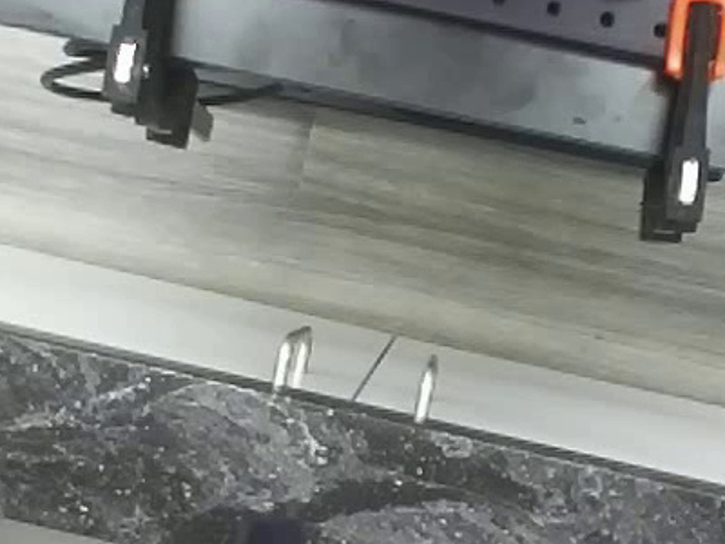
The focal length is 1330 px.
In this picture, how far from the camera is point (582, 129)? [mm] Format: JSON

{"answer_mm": 632}

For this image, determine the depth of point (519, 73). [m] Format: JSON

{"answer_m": 0.634}

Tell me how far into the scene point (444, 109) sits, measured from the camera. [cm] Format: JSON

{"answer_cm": 63.9}

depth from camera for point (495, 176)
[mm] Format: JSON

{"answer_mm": 1376}

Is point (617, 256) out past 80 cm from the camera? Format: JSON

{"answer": true}

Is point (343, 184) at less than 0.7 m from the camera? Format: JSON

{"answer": false}

